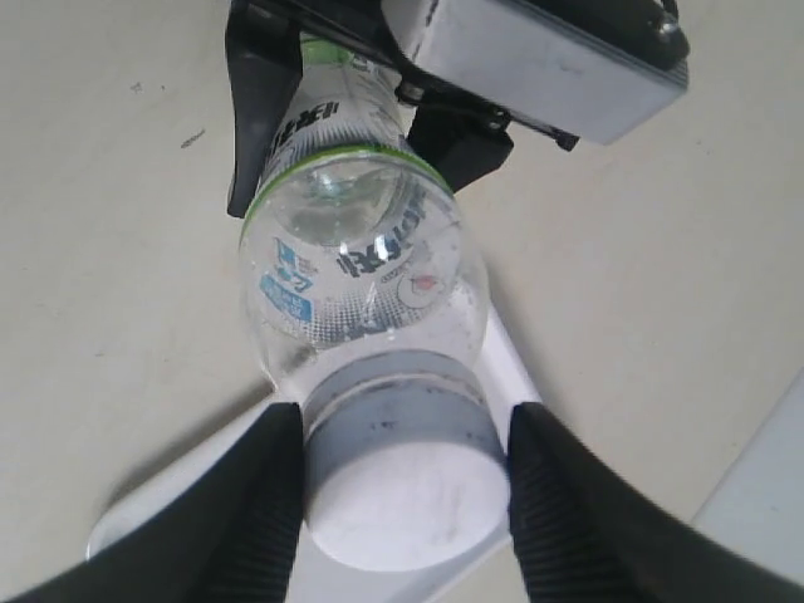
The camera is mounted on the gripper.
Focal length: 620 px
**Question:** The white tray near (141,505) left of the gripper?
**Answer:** yes

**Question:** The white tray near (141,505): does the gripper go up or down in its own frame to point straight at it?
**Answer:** down

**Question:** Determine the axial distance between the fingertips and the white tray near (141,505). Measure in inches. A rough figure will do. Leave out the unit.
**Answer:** 7

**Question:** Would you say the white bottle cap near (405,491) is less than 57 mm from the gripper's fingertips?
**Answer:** yes

